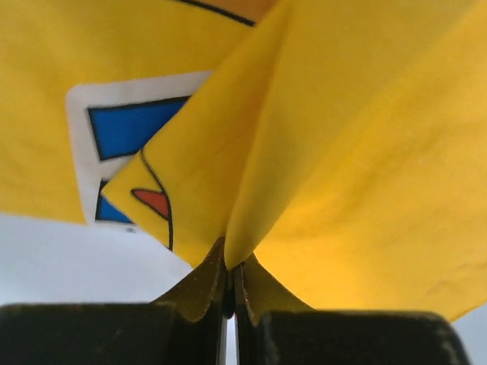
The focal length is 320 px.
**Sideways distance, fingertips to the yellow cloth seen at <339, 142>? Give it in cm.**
4 centimeters to the right.

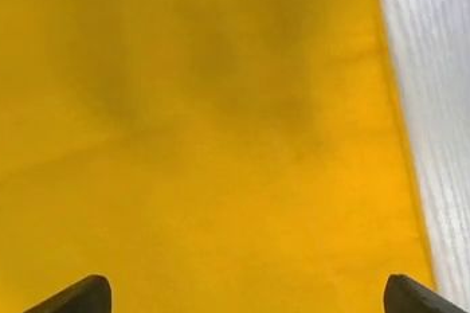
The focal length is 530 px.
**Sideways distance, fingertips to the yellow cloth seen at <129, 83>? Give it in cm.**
4 centimeters to the left.

